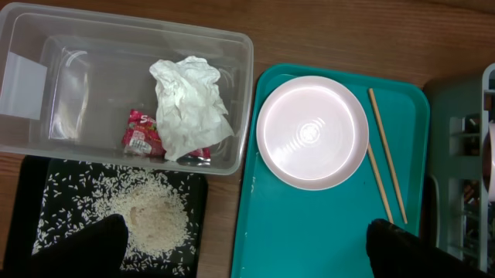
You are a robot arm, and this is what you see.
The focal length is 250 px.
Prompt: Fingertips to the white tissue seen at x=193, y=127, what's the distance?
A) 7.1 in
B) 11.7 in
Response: B

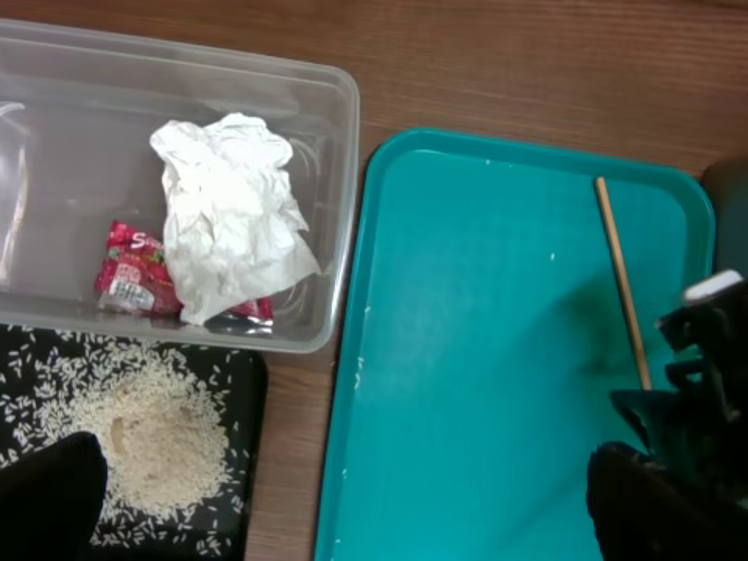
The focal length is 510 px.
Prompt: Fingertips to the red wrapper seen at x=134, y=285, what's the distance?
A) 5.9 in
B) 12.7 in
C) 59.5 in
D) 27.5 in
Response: B

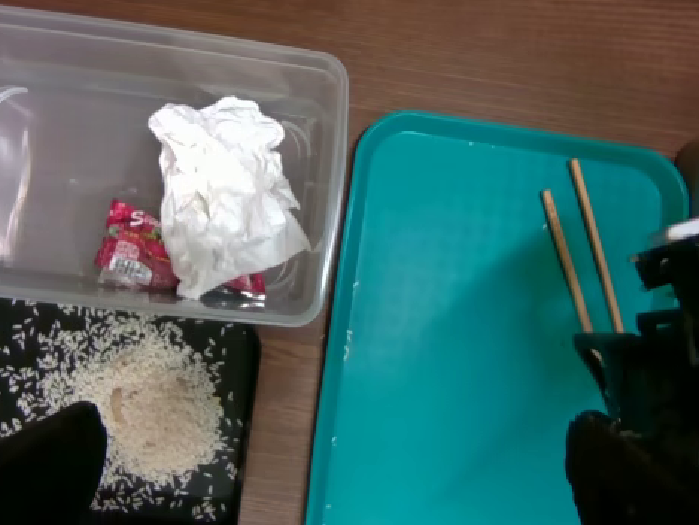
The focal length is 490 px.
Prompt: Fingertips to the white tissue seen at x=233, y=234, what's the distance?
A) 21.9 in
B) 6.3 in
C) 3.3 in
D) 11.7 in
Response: D

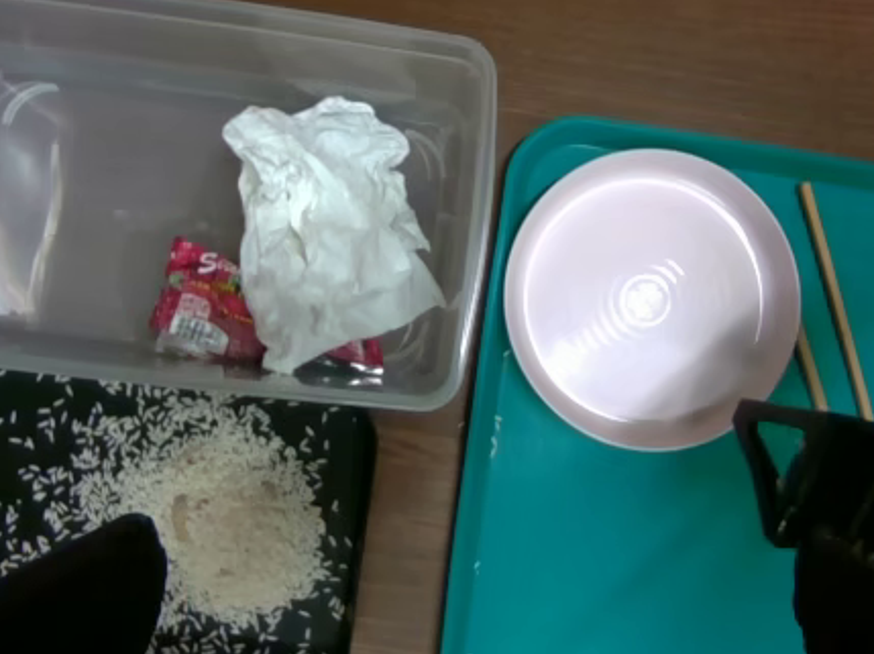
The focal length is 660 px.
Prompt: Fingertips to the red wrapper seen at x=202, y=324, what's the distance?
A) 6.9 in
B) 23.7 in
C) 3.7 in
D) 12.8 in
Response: D

